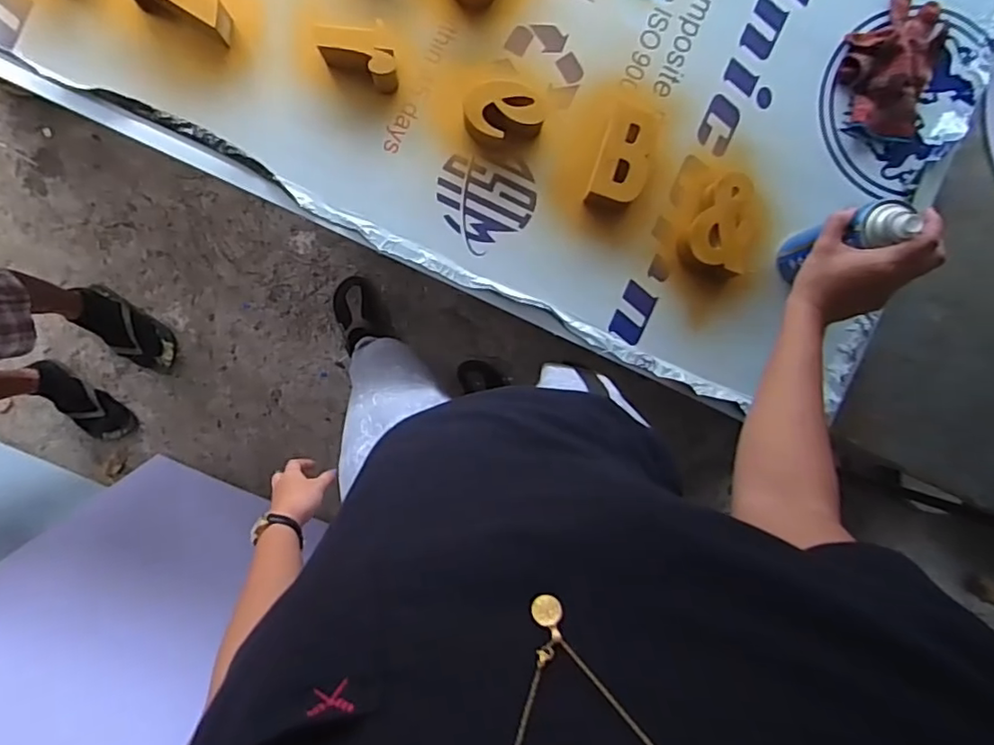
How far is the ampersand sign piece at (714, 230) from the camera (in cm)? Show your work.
Opposite edges: (730, 172), (730, 276)
Real size ≈ 12.4 cm
Apparent size = 276 − 172 = 104 px
Focal length ≈ 580 px
Depth = focal length × real size ÷ apparent size = 580 × 12.4 ÷ 104 = 69.2 cm
